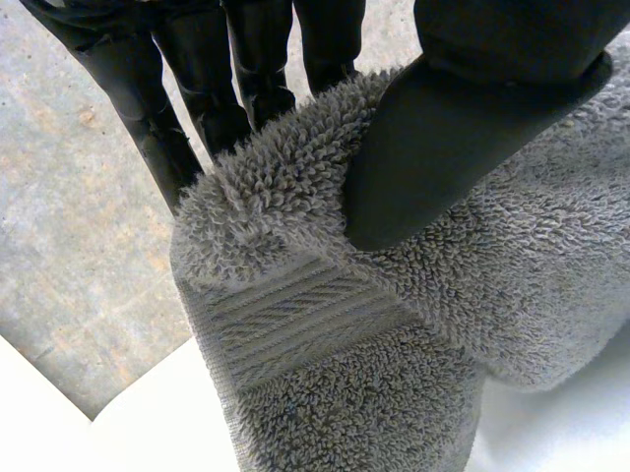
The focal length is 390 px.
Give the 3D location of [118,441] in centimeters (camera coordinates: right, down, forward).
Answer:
(-27.2, 27.9, 52.8)

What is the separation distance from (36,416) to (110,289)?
0.210 meters

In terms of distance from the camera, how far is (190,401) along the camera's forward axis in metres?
0.505

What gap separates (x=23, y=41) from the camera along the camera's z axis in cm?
59.5

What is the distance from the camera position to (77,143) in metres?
0.631

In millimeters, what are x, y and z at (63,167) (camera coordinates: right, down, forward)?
(-414, -118, 629)

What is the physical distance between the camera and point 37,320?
640mm

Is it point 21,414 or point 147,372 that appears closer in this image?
point 21,414

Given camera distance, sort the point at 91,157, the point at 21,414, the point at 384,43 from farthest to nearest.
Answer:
the point at 384,43, the point at 91,157, the point at 21,414

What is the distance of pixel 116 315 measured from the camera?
67.7 cm

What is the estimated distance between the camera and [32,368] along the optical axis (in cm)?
62.6

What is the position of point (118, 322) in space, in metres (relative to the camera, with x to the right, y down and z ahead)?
(-0.349, 0.147, 0.679)

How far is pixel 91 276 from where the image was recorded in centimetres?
65.8

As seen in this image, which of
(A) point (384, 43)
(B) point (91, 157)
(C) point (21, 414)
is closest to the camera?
(C) point (21, 414)

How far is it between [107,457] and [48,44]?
623mm

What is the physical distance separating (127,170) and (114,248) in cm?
13.6

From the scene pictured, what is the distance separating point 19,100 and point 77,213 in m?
0.192

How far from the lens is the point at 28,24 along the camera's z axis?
1.950ft

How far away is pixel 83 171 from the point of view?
63.8cm

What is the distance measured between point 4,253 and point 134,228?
0.646ft

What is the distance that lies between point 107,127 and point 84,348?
0.383 meters

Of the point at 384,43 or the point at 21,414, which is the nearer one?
the point at 21,414

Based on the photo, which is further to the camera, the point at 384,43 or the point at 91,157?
the point at 384,43
